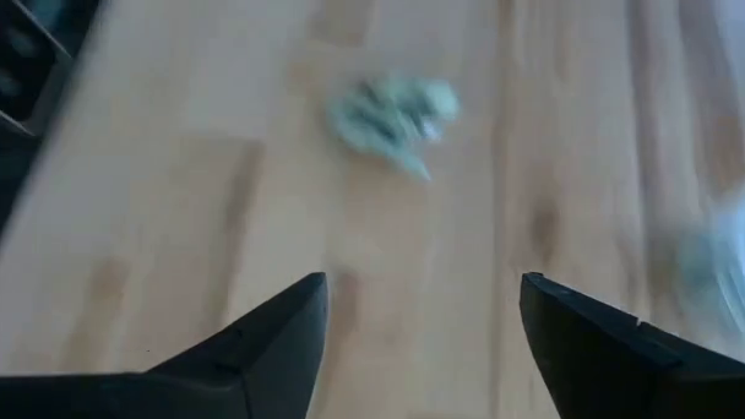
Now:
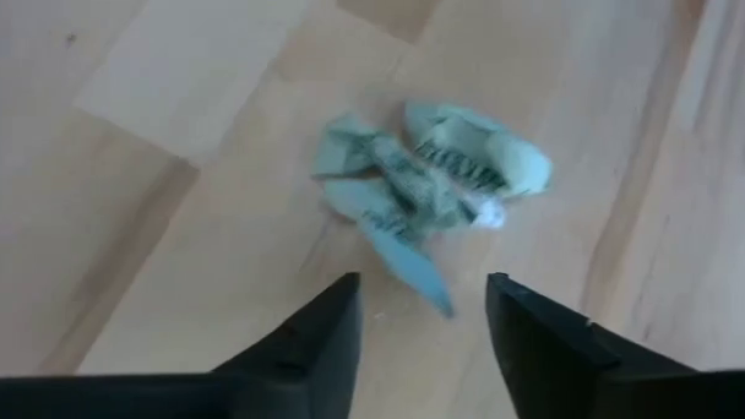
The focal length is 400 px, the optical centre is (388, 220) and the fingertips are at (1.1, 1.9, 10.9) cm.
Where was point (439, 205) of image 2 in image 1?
[404, 129]
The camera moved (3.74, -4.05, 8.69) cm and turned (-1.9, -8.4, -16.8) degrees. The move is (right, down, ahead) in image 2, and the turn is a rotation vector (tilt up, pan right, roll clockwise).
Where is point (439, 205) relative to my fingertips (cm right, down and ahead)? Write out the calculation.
Same point in image 1: (404, 129)
Lens distortion: small
Corrected for the turn = (404, 129) rotated by (1.9, 8.4, 16.8) degrees = (492, 130)
Parallax in y = 130 - 205 = -75 px
Pixels from centre = 130 - 220 = -90 px
Depth = (focal length * move down - pixels from centre * move ahead) / parallax = (400 * (-4.05) - (-90) * 8.69) / (-75) = (-1620 - (-782.1)) / (-75) = -837.9 / (-75) = 11.2 cm
Right of the camera = (x - centre x) * depth / focal length = (439 - 388) * 11.2 / 400 = 1.4 cm
Down from the camera = (y - centre y) * depth / focal length = (205 - 220) * 11.2 / 400 = -0.4 cm
From the fingertips = (right, down, depth) - fingertips = (1.4, -0.4, 11.2) - (1.1, 1.9, 10.9) = (0.3, -2.3, 0.3) cm
Would closing now pinch that exact spot? no
